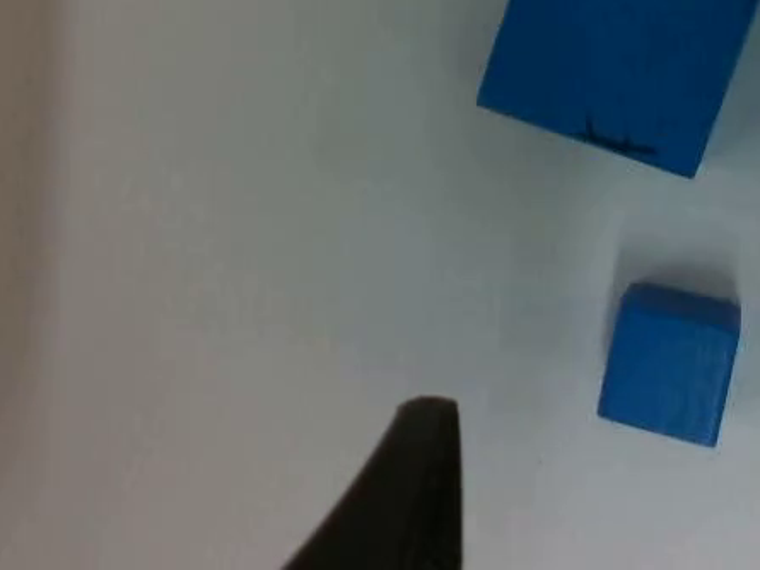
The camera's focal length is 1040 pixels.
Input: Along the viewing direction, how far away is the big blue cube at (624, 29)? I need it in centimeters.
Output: In camera coordinates, the big blue cube at (624, 29) has a depth of 23.4 cm.
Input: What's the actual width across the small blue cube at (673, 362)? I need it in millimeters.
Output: In reality, the small blue cube at (673, 362) is 31 mm wide.
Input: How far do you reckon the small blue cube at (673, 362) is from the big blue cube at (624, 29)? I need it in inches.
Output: The small blue cube at (673, 362) and the big blue cube at (624, 29) are 3.3 in apart.
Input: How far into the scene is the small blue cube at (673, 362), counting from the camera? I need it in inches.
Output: In camera coordinates, the small blue cube at (673, 362) has a depth of 10.1 in.
